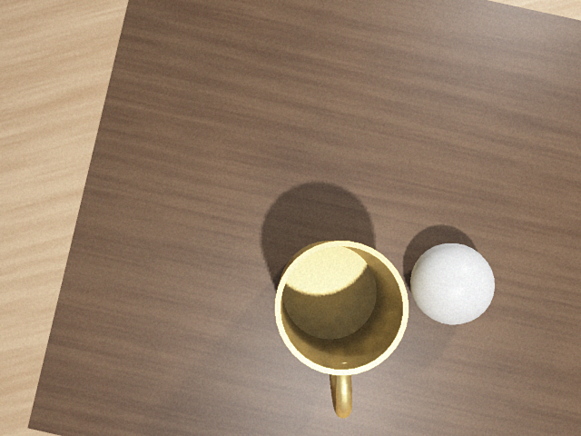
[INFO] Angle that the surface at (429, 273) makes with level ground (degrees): 50 degrees
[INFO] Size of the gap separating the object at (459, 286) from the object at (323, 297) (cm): 1.8cm
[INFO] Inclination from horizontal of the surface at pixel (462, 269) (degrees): 24 degrees
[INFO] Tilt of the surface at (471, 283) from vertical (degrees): 79 degrees
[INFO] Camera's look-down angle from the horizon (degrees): 88 degrees
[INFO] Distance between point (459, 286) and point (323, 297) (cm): 10.1cm
